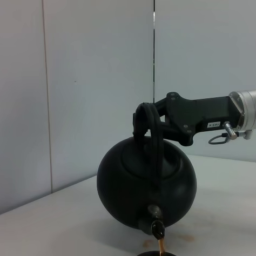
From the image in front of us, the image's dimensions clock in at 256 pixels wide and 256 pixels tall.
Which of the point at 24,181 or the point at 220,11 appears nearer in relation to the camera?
the point at 24,181

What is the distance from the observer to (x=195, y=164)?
0.83 metres

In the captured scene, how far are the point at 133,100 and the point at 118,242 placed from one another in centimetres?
48.3

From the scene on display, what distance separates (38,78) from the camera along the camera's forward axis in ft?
1.94

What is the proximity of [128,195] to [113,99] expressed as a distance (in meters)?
0.44

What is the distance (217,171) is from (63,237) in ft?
1.43

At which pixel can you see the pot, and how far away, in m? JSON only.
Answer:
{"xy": [147, 184], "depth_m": 0.367}

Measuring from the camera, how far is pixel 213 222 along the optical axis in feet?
1.60

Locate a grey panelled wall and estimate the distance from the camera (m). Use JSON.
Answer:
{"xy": [87, 79], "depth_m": 0.703}

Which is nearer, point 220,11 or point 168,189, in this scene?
point 168,189

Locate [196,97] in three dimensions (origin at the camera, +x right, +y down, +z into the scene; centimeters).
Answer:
(18.5, -8.2, 89.2)

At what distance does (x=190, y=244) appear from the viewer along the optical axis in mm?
426

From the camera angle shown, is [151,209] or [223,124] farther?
[223,124]

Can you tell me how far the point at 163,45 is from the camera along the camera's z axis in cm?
91.8

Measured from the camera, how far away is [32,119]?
23.10 inches

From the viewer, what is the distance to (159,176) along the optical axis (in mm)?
362

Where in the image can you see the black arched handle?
(148, 123)

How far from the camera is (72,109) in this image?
67.1 centimetres

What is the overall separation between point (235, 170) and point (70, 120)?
1.300ft

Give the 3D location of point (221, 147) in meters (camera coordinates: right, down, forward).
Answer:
(0.249, 0.053, 0.883)
